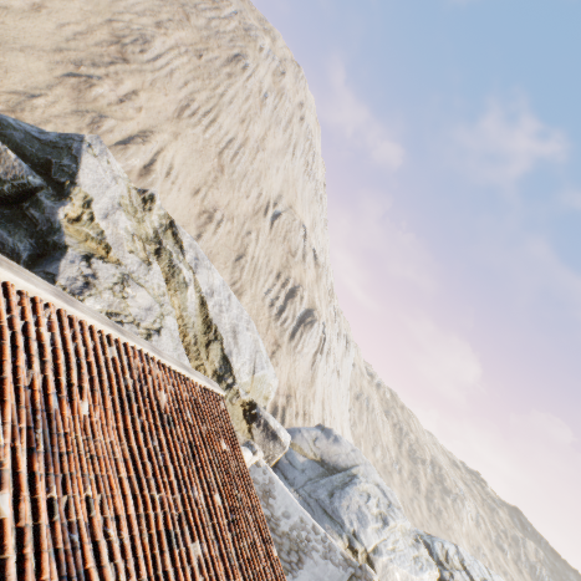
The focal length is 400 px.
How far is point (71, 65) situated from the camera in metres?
33.9

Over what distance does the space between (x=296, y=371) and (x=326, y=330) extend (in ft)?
32.7

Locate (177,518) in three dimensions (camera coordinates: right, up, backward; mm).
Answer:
(-1541, -3110, -5173)

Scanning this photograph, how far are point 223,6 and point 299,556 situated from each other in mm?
69218

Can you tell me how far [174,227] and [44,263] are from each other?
6.21m

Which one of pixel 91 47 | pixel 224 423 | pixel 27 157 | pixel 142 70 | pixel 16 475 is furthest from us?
pixel 142 70

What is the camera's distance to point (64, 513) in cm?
351

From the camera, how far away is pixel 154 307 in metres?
13.9

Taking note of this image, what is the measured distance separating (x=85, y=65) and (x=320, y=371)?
35.7 meters

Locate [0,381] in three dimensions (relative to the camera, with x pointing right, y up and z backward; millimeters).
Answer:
(-2664, -855, -3692)

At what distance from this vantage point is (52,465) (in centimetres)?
371

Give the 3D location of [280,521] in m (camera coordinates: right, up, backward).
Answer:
(-0.37, -8.53, -13.83)

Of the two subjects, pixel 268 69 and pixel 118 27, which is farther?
pixel 268 69

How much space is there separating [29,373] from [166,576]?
272 cm

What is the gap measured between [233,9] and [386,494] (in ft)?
229

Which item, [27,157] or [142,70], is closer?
[27,157]

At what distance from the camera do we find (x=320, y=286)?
56.4 meters

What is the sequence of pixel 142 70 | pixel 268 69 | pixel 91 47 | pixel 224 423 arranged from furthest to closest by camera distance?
pixel 268 69
pixel 142 70
pixel 91 47
pixel 224 423

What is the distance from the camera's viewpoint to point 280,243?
5138cm

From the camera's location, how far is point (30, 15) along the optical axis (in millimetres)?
33655

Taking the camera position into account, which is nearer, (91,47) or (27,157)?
(27,157)

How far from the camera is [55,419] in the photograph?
4057 mm

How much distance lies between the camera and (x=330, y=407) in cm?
4661
